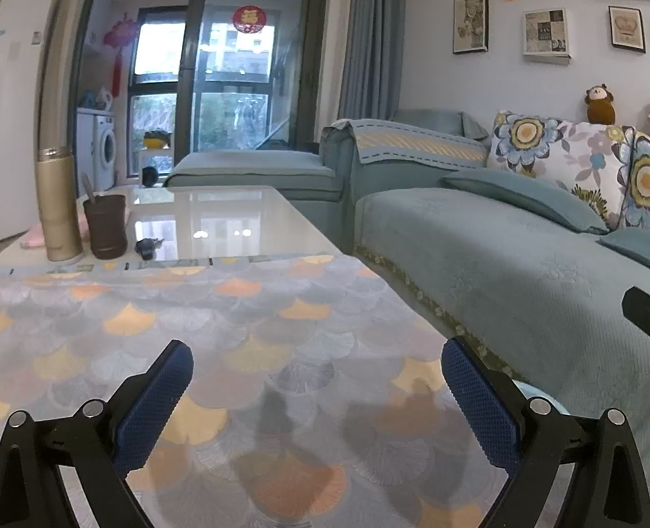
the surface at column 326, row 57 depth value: 6 feet
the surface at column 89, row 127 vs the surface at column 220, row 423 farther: the surface at column 89, row 127
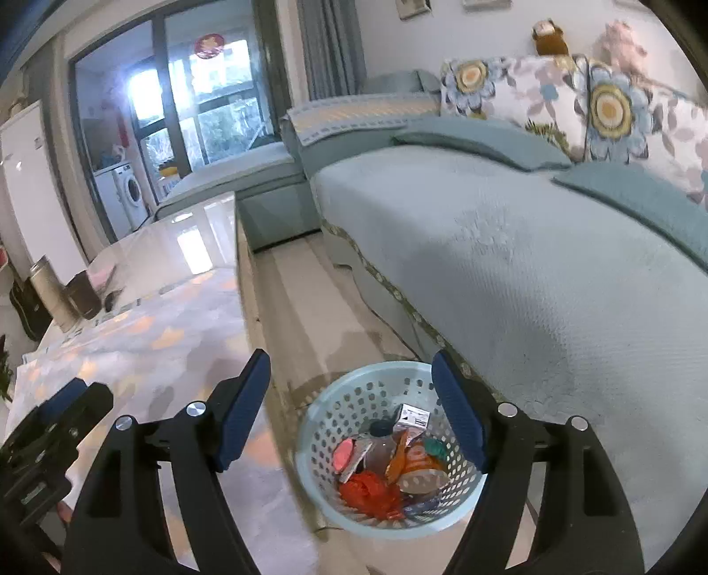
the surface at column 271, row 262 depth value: 4 feet
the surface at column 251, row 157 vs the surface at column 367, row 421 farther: the surface at column 251, row 157
